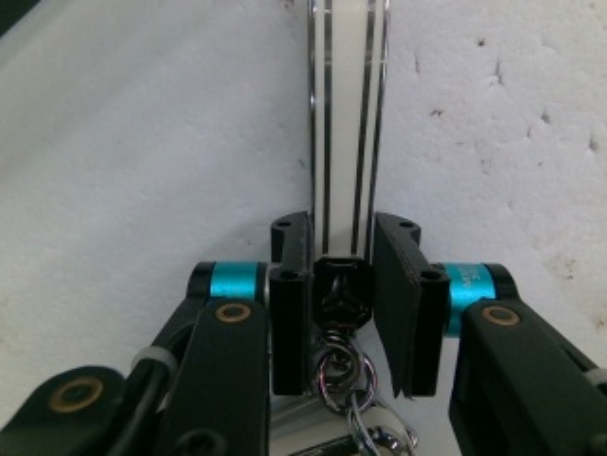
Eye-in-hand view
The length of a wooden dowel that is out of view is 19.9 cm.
How far would I have to move to get from the spot at pixel column 346, row 122 to pixel column 31, row 149 in a straight line? In cm, please.

Somewhere around 8.7 centimetres.

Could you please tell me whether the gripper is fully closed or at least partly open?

Partly open

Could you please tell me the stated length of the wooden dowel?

The wooden dowel's stated length is 19.9 cm.

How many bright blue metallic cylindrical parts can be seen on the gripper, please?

There are two bright blue metallic parts.

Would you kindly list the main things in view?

Black gripper, white-and-silver strap-like object, metal rings, white surface

